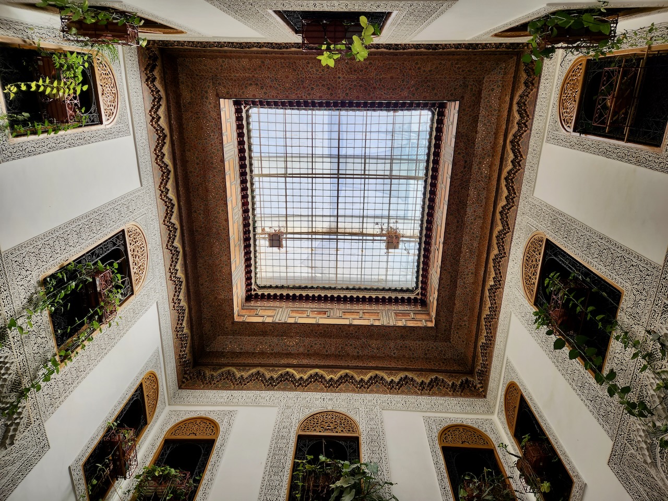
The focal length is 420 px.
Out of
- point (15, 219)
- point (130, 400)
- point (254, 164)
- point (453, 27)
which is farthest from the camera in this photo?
point (254, 164)

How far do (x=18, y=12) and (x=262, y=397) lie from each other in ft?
12.8

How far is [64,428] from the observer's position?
9.64 ft

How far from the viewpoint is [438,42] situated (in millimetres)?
3518

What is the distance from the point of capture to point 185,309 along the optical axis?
4.69 m

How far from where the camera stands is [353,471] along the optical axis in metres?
3.72

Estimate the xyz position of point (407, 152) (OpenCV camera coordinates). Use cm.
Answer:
(78, -105, 452)

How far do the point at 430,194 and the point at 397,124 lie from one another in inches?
32.9

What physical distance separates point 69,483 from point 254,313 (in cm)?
244

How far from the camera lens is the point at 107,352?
11.1ft

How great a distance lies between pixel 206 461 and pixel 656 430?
368 centimetres

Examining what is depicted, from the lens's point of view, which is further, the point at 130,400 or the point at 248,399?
the point at 248,399

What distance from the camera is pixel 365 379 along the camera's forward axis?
4883mm

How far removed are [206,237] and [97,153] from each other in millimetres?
1660

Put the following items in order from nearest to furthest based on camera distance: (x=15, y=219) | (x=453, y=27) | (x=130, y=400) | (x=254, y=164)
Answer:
1. (x=15, y=219)
2. (x=453, y=27)
3. (x=130, y=400)
4. (x=254, y=164)

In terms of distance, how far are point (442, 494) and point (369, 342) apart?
175 centimetres

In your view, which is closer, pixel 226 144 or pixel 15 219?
pixel 15 219

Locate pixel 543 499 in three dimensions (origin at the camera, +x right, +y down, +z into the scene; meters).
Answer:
(1.68, 2.00, 3.42)

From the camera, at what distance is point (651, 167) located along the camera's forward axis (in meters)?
2.31

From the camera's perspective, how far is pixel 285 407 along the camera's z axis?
461 cm

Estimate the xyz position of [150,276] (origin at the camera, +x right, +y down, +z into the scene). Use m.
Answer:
(-1.73, 0.24, 4.00)

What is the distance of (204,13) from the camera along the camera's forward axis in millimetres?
2545

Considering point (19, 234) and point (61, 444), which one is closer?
point (19, 234)
